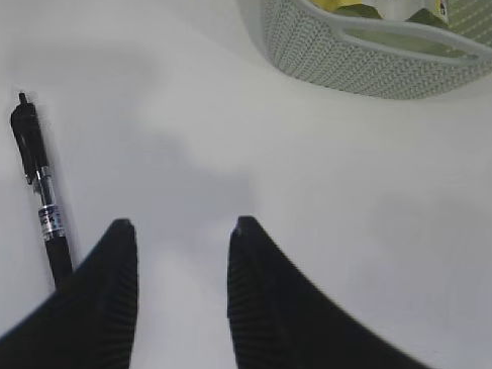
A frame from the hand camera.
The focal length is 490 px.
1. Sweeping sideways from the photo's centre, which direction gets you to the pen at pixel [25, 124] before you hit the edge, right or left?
left
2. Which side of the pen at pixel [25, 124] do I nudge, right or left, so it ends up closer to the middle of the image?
left
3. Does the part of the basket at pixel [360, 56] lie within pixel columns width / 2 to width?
yes
